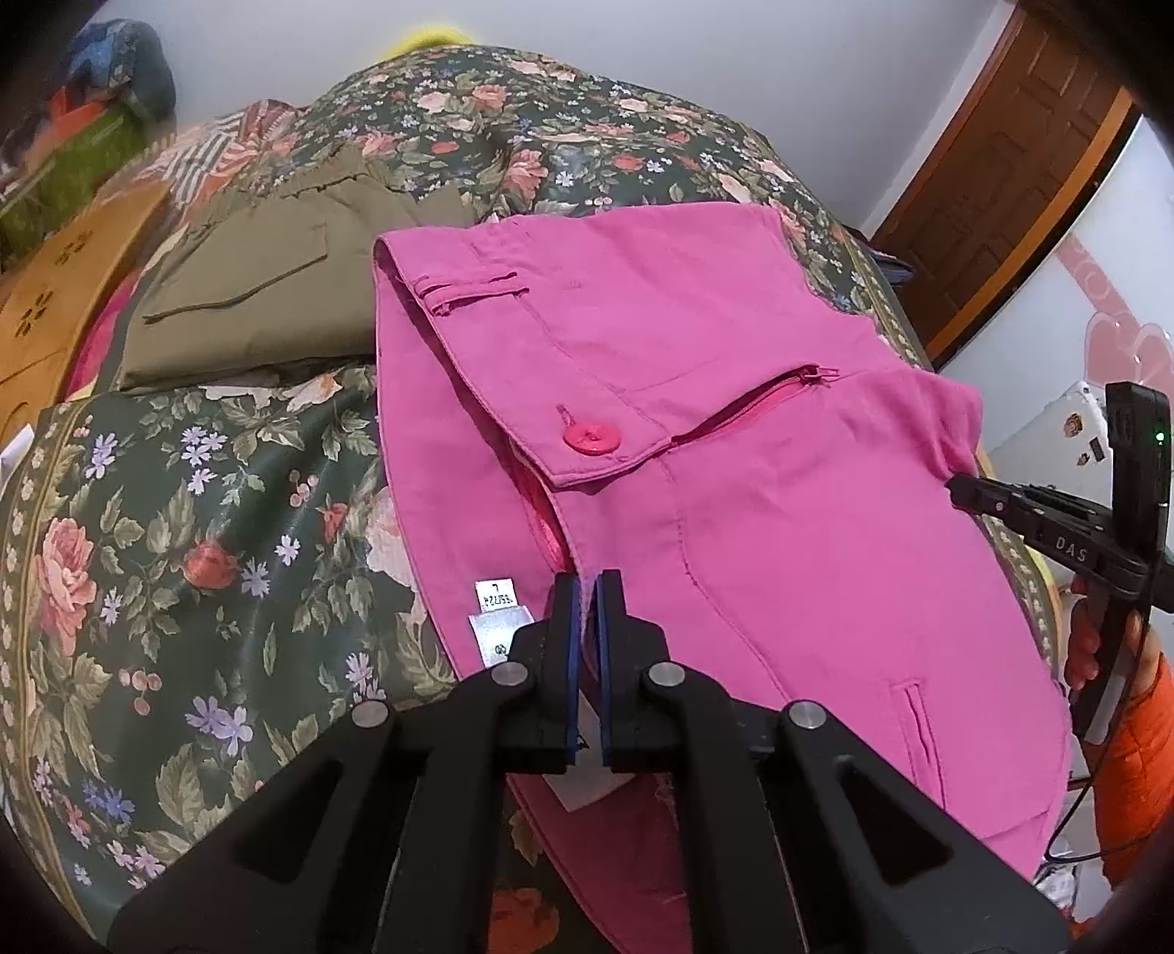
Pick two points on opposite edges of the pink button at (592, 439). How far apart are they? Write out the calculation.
Physical size ≈ 1.7 cm
Edge pixels: (563, 439), (620, 439)
Size in pixels = 620 - 563 = 57 px
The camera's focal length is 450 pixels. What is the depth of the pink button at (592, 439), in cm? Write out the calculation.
Distance = focal length · physical size / size in pixels = 450 · 1.7 / 57 = 13.4 cm
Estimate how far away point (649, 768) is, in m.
0.065
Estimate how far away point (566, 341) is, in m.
0.182
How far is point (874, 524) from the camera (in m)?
0.173
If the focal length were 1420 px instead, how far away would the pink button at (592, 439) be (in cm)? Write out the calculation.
Distance = focal length · physical size / size in pixels = 1420 · 1.7 / 57 = 42.4 cm
